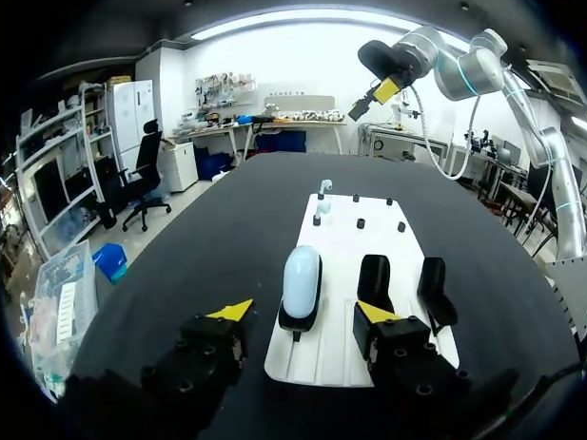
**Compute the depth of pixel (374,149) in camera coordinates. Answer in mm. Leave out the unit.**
2396

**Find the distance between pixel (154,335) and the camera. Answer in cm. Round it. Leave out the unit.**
14

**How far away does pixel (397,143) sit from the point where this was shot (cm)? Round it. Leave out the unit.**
261

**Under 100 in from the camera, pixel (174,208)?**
yes

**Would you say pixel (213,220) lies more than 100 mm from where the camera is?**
yes

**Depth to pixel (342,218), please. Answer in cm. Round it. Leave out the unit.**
29

